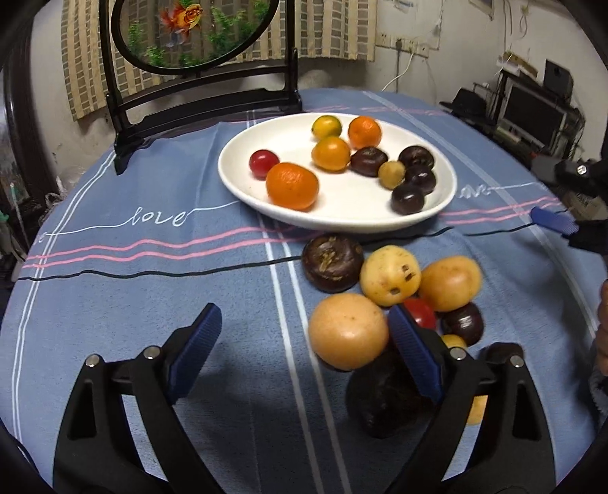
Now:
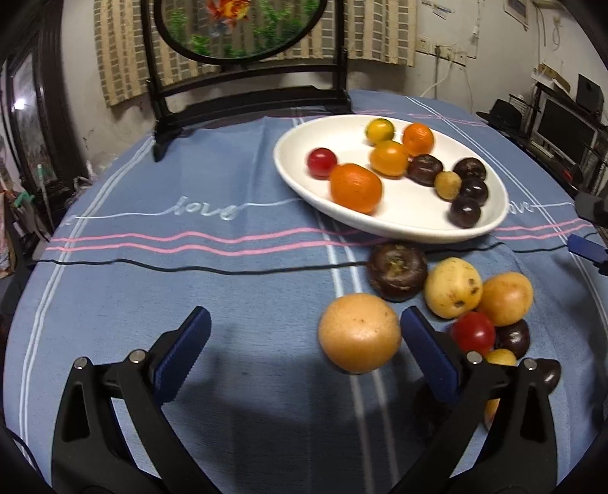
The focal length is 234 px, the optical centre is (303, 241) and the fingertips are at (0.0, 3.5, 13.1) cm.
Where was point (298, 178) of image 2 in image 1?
[239, 181]
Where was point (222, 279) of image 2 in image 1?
[172, 281]
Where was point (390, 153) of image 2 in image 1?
[330, 149]
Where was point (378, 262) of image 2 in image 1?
[310, 256]
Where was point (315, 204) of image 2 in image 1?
[251, 205]
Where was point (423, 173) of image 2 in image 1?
[366, 165]
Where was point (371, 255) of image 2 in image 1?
[305, 249]
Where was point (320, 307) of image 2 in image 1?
[258, 302]
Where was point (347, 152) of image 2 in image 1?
[295, 150]
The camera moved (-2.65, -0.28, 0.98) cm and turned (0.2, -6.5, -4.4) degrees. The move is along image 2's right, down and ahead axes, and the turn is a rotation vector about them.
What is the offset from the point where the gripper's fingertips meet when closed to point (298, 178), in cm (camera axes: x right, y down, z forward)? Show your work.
Same point in image 1: (239, 181)
Lens distortion: too large to triangulate
Depth ≈ 21.8 cm
Right of the camera ≈ -0.6 cm
Down from the camera ≈ -6.0 cm
Offset = (right, down, depth) − fingertips = (-0.6, -6.0, 21.8) − (0.0, 3.5, 13.1) = (-0.6, -9.5, 8.7) cm
Would the fingertips close on that exact spot? no
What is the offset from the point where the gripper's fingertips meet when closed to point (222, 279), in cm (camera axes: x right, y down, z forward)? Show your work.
Same point in image 1: (172, 281)
Lens distortion: too large to triangulate
Depth ≈ 15.5 cm
Right of the camera ≈ -5.7 cm
Down from the camera ≈ 2.7 cm
Offset = (right, down, depth) − fingertips = (-5.7, 2.7, 15.5) − (0.0, 3.5, 13.1) = (-5.7, -0.8, 2.4) cm
Would the fingertips close on that exact spot? no
